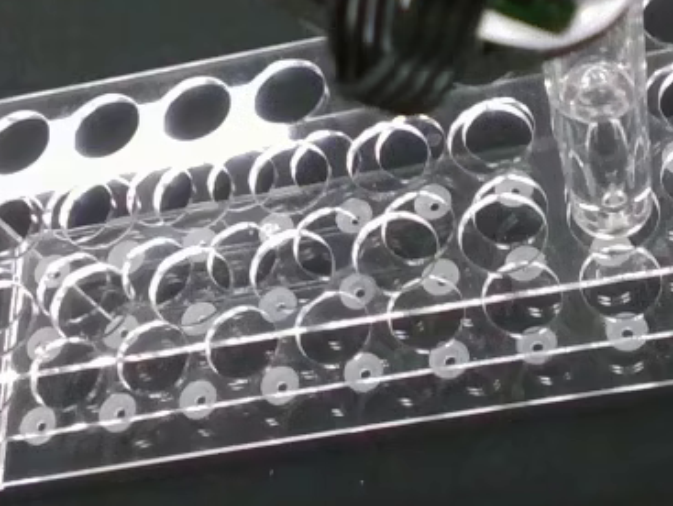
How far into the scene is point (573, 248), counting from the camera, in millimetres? About 274 mm.
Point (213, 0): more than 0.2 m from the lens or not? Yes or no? Yes
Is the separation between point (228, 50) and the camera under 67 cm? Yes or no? Yes
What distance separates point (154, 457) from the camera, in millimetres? 318 mm.
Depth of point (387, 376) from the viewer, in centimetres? It's 30.2 cm away.
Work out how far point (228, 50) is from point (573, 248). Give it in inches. Looks like 6.1 in.
